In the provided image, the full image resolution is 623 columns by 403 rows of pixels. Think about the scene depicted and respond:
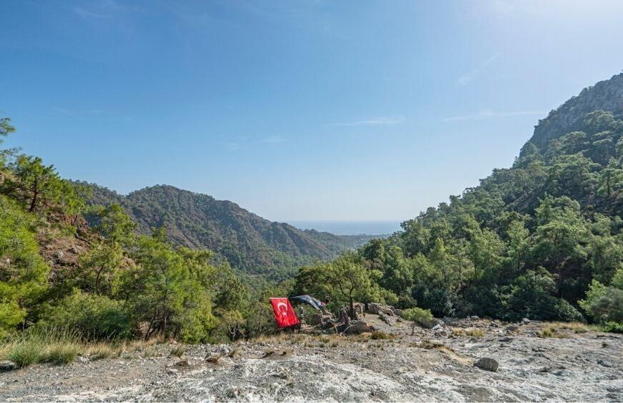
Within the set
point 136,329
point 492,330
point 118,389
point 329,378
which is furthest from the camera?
point 492,330

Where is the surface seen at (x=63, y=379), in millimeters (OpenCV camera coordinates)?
(-5160, 3701, 6188)

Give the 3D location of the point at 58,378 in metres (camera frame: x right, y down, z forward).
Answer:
(-5.35, 3.73, 6.29)

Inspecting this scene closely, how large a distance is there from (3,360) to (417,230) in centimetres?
6467

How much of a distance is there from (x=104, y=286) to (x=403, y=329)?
19.9 m

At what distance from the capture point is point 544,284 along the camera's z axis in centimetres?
3125

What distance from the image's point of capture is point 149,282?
1452 centimetres

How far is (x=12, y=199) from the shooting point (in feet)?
68.3

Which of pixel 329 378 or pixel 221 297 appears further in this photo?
pixel 221 297

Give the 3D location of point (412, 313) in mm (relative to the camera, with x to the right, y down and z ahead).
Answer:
(8493, 9334, 24938)

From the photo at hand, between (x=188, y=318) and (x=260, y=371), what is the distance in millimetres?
9705

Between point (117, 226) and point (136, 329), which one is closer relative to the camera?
point (136, 329)

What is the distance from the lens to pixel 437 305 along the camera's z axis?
116 feet

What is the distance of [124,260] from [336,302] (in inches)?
753

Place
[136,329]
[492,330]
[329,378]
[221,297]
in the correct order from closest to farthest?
[329,378], [136,329], [492,330], [221,297]

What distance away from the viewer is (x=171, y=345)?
10.3 m

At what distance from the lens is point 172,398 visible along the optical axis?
5625mm

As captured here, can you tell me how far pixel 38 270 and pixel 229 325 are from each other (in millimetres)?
16632

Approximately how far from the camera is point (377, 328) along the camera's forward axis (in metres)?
20.4

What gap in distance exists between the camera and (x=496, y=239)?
4625cm

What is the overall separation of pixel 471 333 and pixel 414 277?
26325 millimetres

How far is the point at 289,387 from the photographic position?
20.9 feet

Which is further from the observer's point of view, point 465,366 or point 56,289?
point 56,289
